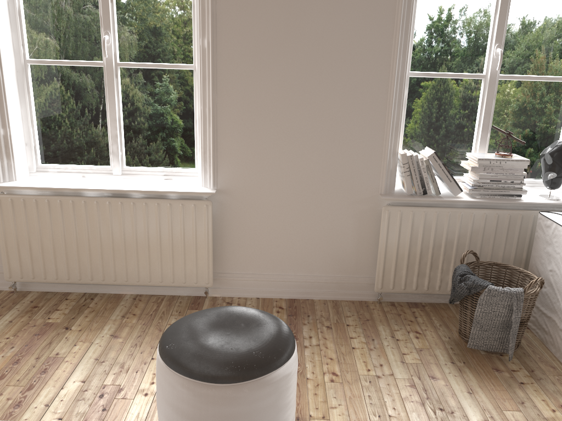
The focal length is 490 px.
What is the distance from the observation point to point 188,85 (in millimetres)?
2805

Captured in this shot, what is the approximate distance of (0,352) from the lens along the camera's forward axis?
7.61 feet

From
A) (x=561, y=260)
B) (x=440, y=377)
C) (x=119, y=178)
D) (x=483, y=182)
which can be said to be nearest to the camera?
(x=440, y=377)

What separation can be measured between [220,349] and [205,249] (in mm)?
1187

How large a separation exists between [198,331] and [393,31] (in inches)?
70.8

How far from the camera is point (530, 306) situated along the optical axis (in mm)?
2356

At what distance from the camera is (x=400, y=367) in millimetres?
2308

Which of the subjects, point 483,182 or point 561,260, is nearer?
point 561,260

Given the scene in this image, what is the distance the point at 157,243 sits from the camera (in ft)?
9.12

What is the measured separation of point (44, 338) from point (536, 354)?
8.11 feet

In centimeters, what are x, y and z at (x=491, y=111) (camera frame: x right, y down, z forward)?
(122, -58, 281)

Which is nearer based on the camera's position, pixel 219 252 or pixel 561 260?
pixel 561 260

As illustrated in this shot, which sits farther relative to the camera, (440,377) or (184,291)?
(184,291)

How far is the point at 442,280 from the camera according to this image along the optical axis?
2.85m

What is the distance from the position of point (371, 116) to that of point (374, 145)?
161 millimetres

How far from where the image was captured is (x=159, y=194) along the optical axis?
2.73 m

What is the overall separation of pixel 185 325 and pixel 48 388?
785mm

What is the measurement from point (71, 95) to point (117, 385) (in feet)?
5.49

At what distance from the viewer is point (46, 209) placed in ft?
8.93

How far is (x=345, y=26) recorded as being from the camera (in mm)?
2514

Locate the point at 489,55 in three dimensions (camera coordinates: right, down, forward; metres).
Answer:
(1.17, -0.87, 2.74)

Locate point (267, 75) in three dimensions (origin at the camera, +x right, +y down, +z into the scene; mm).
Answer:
(-71, -719, 2587)

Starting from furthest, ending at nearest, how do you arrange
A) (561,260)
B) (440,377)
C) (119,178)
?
1. (119,178)
2. (561,260)
3. (440,377)
